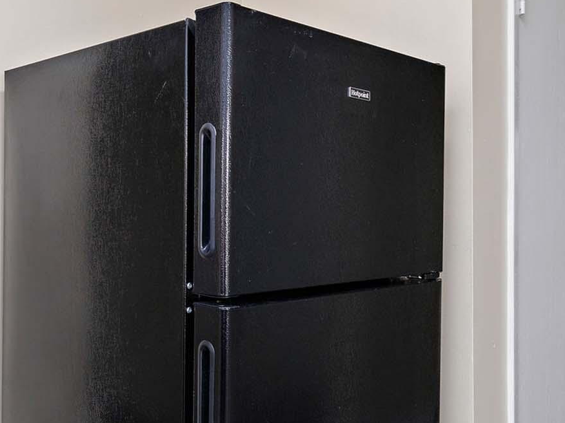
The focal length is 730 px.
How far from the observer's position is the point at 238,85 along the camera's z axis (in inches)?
47.8

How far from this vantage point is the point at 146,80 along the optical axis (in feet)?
4.38

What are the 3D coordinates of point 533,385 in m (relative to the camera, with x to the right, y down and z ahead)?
(0.68, 0.48, 2.13)

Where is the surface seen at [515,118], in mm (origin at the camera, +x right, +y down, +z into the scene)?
(609, -253, 2021)

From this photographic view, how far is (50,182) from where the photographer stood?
1.55 metres

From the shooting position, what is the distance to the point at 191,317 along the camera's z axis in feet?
4.16

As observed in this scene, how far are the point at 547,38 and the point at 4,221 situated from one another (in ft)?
5.30

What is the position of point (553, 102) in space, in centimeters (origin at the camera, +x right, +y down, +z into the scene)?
(78, -33, 224)

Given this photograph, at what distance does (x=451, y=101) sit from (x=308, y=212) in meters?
0.71

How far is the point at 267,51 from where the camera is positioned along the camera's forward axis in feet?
4.13

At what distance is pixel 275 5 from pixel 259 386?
1.42m

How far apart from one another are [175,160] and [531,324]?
1276 mm

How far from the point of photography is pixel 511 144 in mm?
2020

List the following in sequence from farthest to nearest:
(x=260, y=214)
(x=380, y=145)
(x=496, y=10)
1. (x=496, y=10)
2. (x=380, y=145)
3. (x=260, y=214)

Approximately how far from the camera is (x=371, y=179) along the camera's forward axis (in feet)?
4.89

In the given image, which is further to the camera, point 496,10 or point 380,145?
point 496,10

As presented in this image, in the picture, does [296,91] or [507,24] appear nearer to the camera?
[296,91]

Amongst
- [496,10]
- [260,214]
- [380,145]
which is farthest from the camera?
[496,10]

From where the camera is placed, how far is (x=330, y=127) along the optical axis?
139cm

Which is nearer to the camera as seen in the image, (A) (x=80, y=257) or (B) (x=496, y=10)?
(A) (x=80, y=257)

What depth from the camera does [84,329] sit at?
1475 mm

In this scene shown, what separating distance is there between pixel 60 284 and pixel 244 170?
0.56m

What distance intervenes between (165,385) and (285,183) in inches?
16.7
